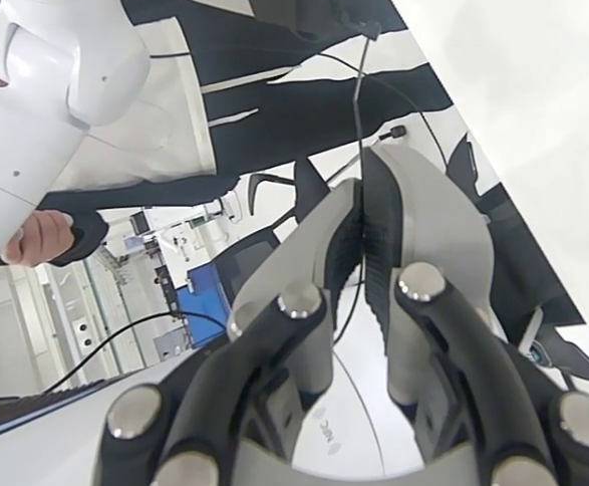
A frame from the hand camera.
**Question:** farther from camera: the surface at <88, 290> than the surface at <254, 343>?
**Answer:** Yes

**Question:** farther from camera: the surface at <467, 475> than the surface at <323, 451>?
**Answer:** No

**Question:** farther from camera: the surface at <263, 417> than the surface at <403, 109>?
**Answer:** No

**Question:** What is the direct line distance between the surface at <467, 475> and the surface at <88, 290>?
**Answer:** Close to 4976mm.

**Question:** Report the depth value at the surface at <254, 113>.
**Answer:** It's 859mm away.

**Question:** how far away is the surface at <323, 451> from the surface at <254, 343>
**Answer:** Somewhere around 360mm.

